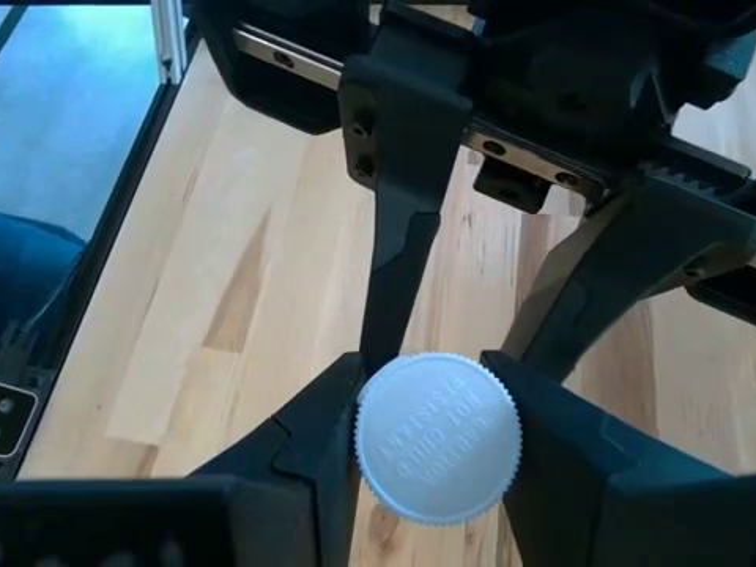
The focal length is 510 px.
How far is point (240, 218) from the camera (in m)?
0.404
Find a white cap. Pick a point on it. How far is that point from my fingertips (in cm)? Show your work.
Where the fingertips would meet: at (432, 372), depth ≈ 10.9 cm
White cap: at (437, 430), depth ≈ 8.2 cm
Forward = object depth - fingertip depth = 8.2 - 10.9 = -2.7 cm
Right of the fingertips ≈ -0.2 cm
Down from the fingertips ≈ 0.5 cm
Straight-line distance = sqrt(forward^2 + right^2 + down^2) = sqrt((-2.7)^2 + (-0.2)^2 + 0.5^2) = 2.8 cm
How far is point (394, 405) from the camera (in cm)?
8.4
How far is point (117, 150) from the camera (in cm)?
160.9
